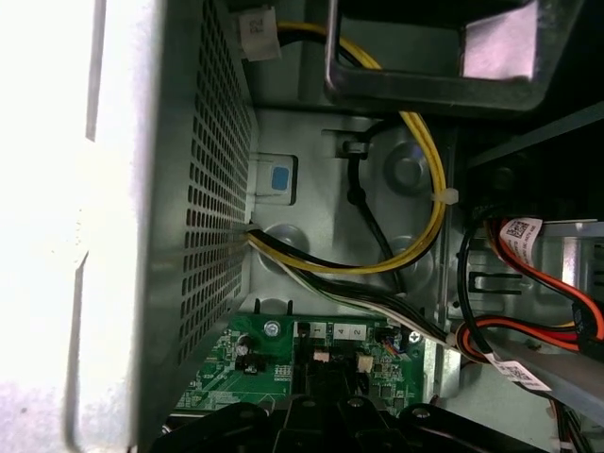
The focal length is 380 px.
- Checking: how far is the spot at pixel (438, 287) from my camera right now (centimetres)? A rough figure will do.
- Approximately 20 centimetres.
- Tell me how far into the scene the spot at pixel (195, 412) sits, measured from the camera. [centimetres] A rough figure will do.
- I'd estimate 19 centimetres.
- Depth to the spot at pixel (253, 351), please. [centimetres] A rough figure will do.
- Around 19 centimetres.
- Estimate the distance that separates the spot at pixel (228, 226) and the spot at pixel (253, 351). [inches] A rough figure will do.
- Estimated: 4 inches.
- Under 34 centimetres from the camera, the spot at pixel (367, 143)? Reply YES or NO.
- YES
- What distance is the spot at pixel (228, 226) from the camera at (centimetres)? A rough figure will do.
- 12 centimetres from the camera.
